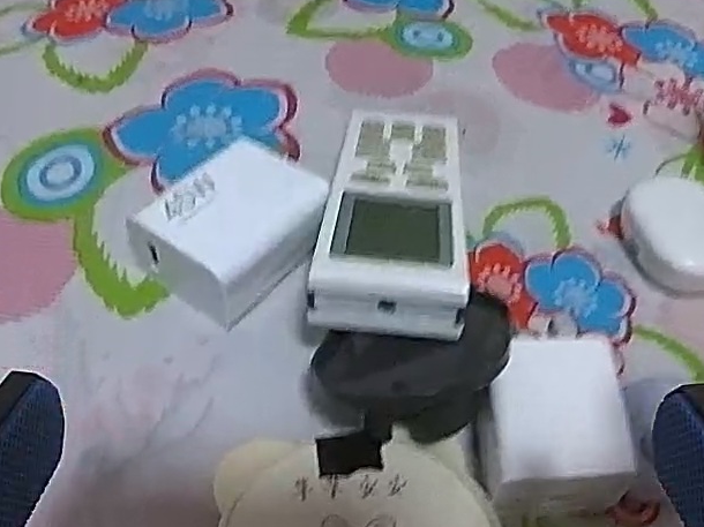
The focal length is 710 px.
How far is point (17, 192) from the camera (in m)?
0.268
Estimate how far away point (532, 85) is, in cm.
34.5
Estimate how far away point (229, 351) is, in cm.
21.8
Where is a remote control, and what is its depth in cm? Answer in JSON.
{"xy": [388, 266], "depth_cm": 19.7}
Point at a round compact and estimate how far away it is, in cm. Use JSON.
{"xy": [682, 235], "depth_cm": 24.2}
